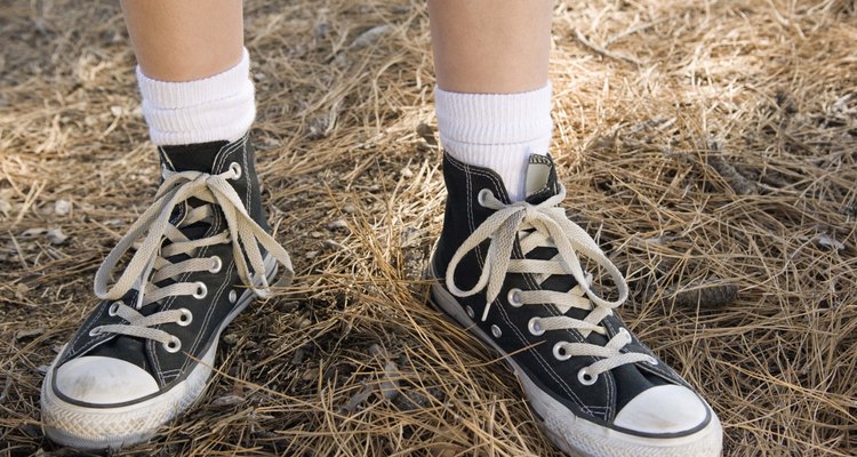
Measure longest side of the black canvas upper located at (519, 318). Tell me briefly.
About 23.5 centimeters, I think.

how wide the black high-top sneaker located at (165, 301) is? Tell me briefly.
The black high-top sneaker located at (165, 301): about 9.8 centimeters.

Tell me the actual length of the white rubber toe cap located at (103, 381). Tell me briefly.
Looks like 6.8 centimeters.

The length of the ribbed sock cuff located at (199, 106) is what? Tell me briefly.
Probably 8.0 centimeters.

